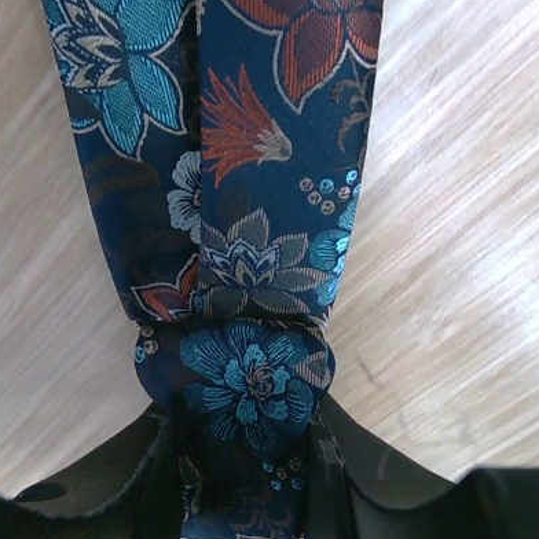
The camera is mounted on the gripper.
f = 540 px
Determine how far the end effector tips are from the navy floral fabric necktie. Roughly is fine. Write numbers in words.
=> Eighty millimetres.
